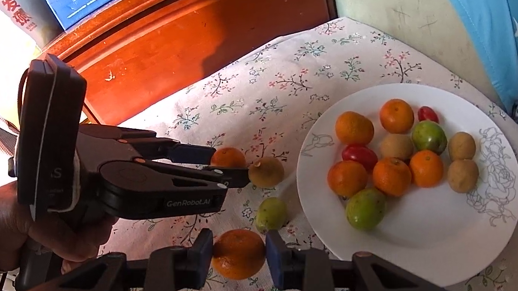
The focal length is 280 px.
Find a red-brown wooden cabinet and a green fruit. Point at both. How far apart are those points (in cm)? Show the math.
Red-brown wooden cabinet: at (204, 19), depth: about 36.2 cm
Green fruit: at (272, 214), depth: about 21.0 cm
Gap across the image: about 26.2 cm
Depth gap = 36.2 - 21.0 = 15.2 cm
Straight-line distance = sqrt(gap across the image^2 + depth gap^2) = sqrt(26.2^2 + 15.2^2) = 30.3 cm
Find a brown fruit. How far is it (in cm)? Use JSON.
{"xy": [266, 171], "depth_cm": 23.6}
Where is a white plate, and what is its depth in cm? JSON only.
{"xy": [429, 237], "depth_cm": 16.2}
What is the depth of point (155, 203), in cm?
15.5
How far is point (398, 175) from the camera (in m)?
0.177
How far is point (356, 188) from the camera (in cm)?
19.1
